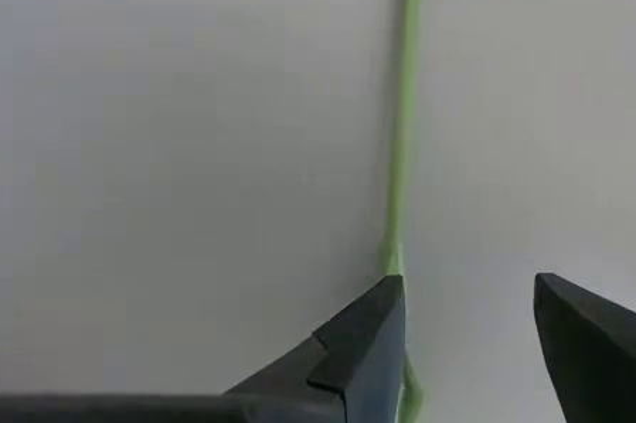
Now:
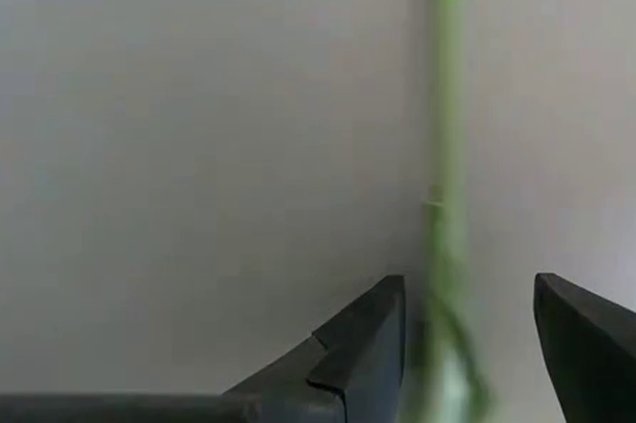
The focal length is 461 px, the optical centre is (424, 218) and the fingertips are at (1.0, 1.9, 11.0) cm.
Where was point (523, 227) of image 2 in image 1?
[457, 262]
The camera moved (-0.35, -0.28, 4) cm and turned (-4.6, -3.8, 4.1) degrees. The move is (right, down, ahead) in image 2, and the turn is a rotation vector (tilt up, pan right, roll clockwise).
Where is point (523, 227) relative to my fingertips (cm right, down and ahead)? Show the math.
Same point in image 1: (457, 262)
Lens distortion: small
With the camera's turn undone = (457, 262) rotated by (4.6, 3.8, -4.1) degrees = (489, 221)
Disparity in x = 489 − 523 = -34 px
Pixels from centre = 489 − 424 = 65 px
Depth = (focal length × move right − pixels from centre × move ahead) / disparity = (461 × (-0.35) − 65 × 4) / (-34) = (-161.35 − 260) / (-34) = -421.35 / (-34) = 12.4 cm
Right of the camera = (x − centre x) × depth / focal length = (523 − 424) × 12.4 / 461 = 2.7 cm
Down from the camera = (y − centre y) × depth / focal length = (227 − 218) × 12.4 / 461 = 0.2 cm
From the fingertips = (right, down, depth) − fingertips = (2.7, 0.2, 12.4) − (1.0, 1.9, 11.0) = (1.7, -1.7, 1.4) cm
Between the fingers? no
